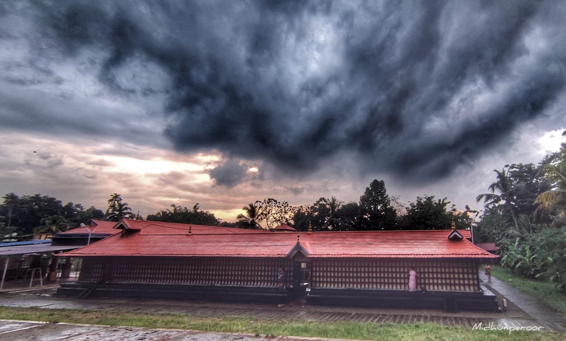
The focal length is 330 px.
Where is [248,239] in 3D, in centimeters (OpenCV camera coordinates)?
(-237, 479, 2258)

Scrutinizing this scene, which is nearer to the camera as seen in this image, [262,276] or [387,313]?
[387,313]

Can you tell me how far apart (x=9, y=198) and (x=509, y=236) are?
90422 millimetres

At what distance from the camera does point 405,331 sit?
39.8 feet

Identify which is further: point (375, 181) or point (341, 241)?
point (375, 181)

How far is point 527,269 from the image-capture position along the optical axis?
107ft

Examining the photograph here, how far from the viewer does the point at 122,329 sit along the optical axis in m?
12.8

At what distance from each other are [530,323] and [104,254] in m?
24.5

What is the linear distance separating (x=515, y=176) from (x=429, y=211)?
42.3 ft

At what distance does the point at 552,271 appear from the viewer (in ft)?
68.0

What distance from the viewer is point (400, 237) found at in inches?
780

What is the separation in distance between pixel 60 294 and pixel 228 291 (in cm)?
1246

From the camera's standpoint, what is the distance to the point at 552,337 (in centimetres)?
1114

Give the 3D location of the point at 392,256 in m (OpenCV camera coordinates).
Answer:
(5.96, 4.68, 17.78)

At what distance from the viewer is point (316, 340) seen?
10.8 m

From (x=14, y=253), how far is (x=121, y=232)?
22.0ft

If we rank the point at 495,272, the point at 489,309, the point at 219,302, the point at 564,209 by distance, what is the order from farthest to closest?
the point at 495,272
the point at 564,209
the point at 219,302
the point at 489,309

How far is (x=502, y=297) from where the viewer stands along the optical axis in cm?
1962

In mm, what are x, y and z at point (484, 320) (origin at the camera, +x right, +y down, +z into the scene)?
(8651, 6467, 14023)

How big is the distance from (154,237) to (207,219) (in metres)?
48.2

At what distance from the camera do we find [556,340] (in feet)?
35.2

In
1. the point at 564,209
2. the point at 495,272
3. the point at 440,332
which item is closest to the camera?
the point at 440,332

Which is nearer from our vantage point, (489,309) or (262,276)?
(489,309)
